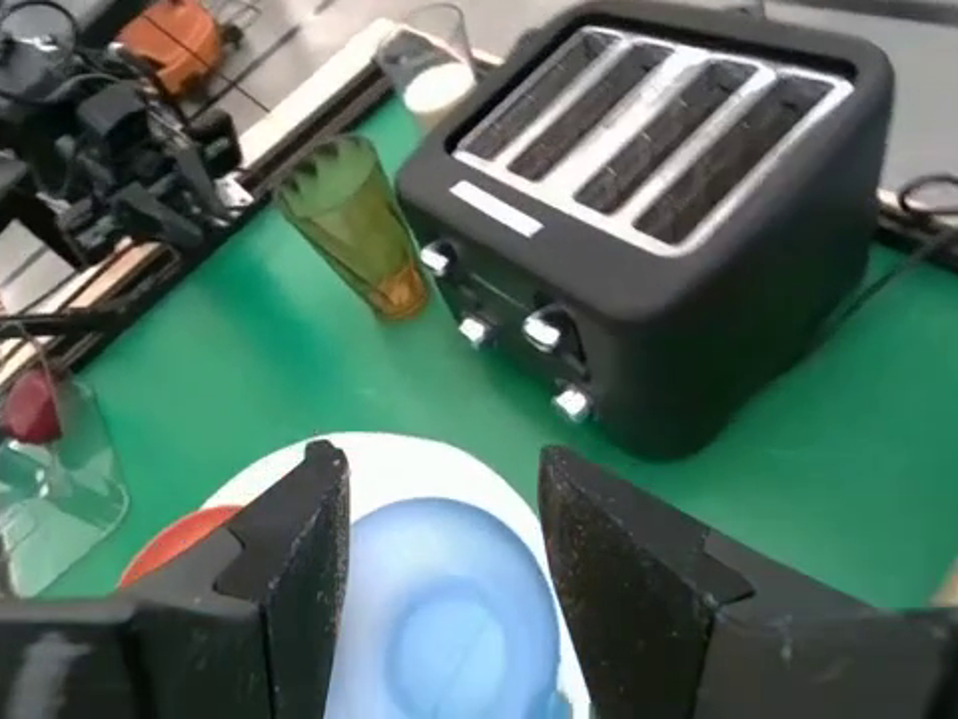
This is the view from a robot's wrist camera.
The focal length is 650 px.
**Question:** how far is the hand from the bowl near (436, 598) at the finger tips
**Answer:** approximately 37.3cm

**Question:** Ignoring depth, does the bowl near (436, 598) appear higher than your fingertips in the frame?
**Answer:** no

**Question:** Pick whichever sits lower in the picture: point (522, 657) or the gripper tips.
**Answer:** point (522, 657)

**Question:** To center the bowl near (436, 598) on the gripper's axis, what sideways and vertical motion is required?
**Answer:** 2.1cm right and 25.6cm down

